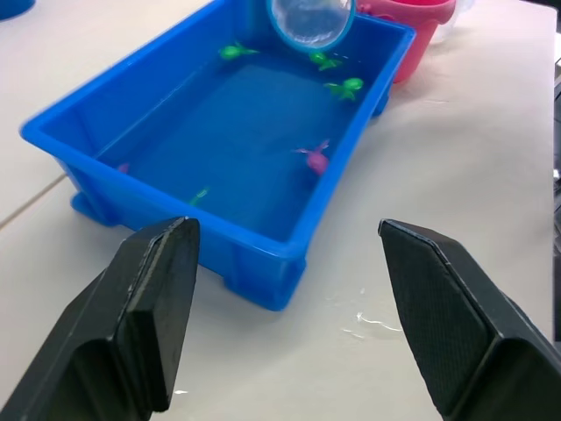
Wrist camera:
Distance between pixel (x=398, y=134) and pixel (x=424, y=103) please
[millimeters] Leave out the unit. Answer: 75
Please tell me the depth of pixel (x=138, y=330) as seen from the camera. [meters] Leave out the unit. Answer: 0.058
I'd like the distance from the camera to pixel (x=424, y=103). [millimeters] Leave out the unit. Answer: 403
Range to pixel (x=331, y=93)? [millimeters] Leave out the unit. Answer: 369
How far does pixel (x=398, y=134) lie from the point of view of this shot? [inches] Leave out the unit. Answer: 14.3
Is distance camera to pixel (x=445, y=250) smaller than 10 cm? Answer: yep
